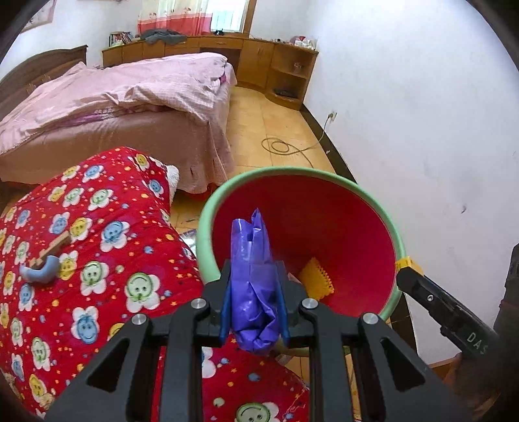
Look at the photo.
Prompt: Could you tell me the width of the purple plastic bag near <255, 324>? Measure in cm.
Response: 2.3 centimetres

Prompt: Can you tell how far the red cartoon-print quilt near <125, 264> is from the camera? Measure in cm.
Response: 15.8 centimetres

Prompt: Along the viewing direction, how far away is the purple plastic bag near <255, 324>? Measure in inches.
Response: 3.2 inches

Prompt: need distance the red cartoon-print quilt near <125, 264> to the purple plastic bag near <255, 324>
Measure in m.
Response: 0.147 metres

